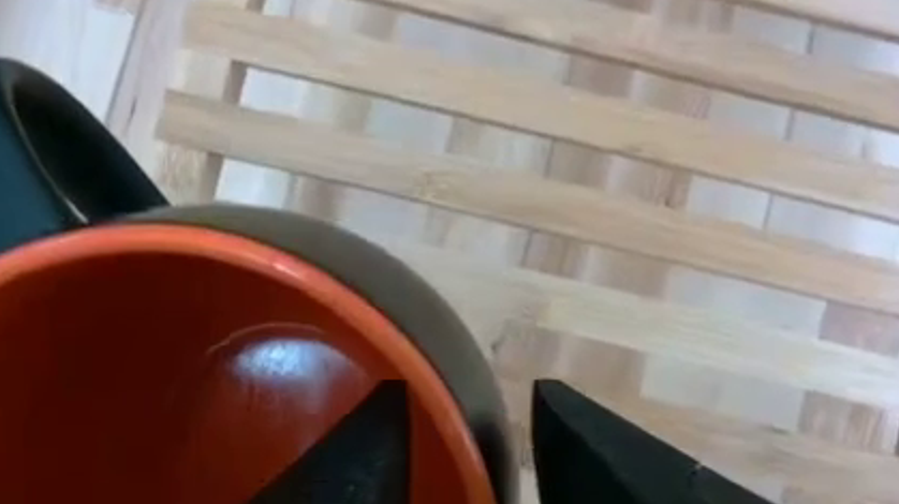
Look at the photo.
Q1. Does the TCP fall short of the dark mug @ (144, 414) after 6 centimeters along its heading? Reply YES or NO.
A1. NO.

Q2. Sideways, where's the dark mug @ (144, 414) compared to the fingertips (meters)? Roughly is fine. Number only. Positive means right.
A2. -0.07

